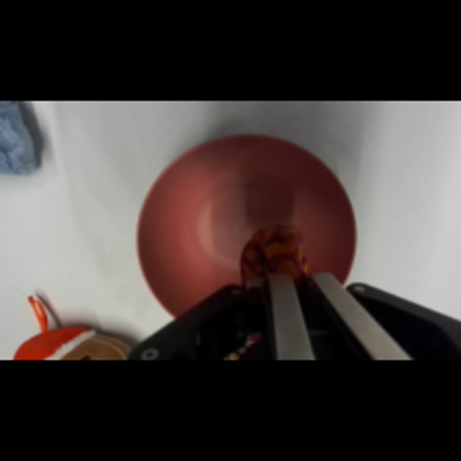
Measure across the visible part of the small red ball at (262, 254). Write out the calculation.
Real span ≈ 3.6 cm
Opposite edges: (241, 257), (302, 250)
Span in the image = √((302 − 241)² + (257 − 250)²) = 61 px
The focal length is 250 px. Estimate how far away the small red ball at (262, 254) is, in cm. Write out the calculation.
Distance = focal length × real span ÷ span in the image = 250 × 3.6 ÷ 61 = 14.8 cm
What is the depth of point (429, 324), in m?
0.084
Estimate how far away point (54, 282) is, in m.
0.271
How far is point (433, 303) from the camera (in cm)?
26.9
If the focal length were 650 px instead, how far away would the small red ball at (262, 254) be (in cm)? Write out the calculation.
Distance = focal length × real span ÷ span in the image = 650 × 3.6 ÷ 61 = 38.4 cm
